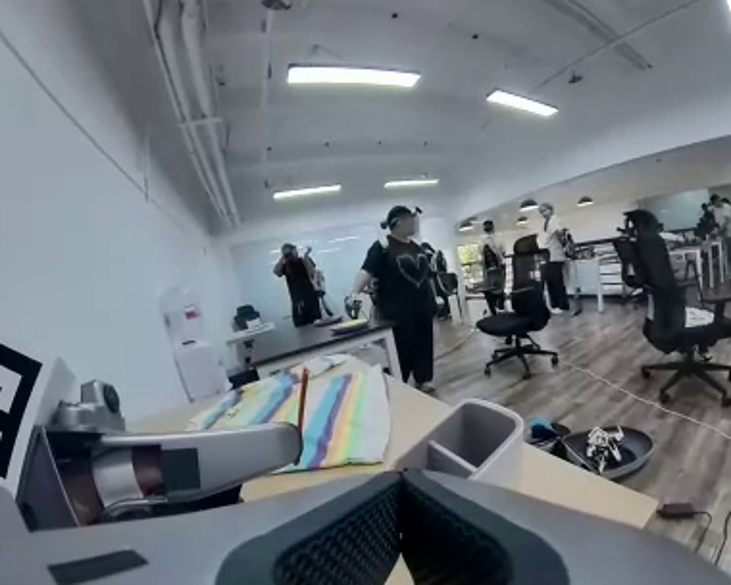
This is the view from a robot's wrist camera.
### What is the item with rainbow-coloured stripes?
It is a piece of striped cloth, lying partly folded.

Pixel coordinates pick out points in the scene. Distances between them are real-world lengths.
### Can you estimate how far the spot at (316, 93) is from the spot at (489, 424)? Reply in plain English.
As the crow flies, the spot at (489, 424) to the spot at (316, 93) is 4.48 metres.

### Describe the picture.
A wide-angle view from a gripper shows a table with a striped cloth and a grey divided container, with several people, desks and black office chairs in the room beyond.

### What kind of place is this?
An open office or workshop space

